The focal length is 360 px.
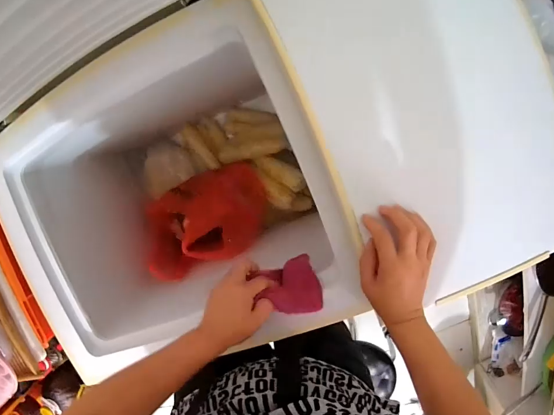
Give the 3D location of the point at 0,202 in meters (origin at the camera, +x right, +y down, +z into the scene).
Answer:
(-0.511, -0.025, 0.529)

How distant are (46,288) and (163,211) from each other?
333 mm

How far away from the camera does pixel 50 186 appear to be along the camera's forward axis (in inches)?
24.56

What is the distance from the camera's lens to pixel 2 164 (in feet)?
1.73

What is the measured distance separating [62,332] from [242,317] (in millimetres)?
387

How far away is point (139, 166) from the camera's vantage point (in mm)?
975

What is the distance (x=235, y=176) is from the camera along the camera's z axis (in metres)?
0.95

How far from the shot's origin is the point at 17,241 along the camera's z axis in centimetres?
53.8

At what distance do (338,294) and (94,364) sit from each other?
0.48 m

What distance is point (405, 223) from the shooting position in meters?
0.41

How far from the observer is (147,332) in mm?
576

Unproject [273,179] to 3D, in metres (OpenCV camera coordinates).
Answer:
(-0.009, -0.078, 1.008)

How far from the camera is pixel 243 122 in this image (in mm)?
1096

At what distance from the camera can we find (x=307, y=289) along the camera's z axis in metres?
0.52

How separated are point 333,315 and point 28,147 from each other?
0.59 metres

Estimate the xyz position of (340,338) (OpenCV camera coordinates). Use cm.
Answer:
(12.2, 24.0, 63.2)
